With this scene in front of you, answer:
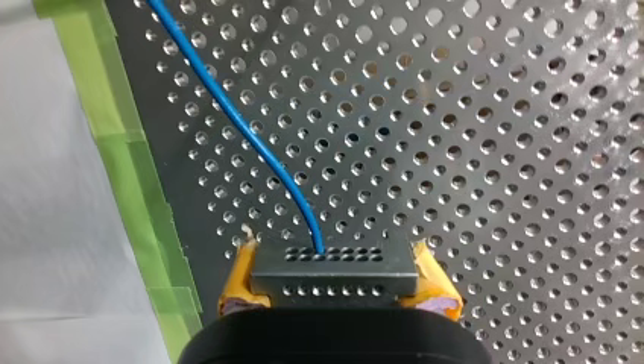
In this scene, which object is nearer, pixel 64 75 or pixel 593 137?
pixel 593 137

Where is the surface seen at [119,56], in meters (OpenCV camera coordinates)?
(-0.133, -0.090, 0.298)

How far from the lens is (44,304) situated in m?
0.415

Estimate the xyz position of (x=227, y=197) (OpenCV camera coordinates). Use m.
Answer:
(-0.069, 0.002, 0.324)

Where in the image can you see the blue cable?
(242, 129)

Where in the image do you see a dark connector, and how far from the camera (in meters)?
(334, 272), 0.113 meters

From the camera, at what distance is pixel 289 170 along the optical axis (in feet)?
1.005

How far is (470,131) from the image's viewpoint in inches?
11.06

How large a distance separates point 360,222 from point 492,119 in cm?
10.6

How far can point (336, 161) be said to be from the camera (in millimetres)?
298

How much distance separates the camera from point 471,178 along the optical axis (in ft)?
0.940

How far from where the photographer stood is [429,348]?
75 mm

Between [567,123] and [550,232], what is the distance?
0.232 feet

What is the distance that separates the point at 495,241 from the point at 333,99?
0.141 m

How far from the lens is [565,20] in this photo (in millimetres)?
245

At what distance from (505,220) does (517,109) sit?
71 millimetres

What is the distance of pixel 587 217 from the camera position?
0.283 meters

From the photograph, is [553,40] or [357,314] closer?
[357,314]

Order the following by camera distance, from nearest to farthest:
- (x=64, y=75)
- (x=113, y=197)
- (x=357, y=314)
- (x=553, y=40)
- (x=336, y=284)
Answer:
(x=357, y=314) < (x=336, y=284) < (x=553, y=40) < (x=64, y=75) < (x=113, y=197)
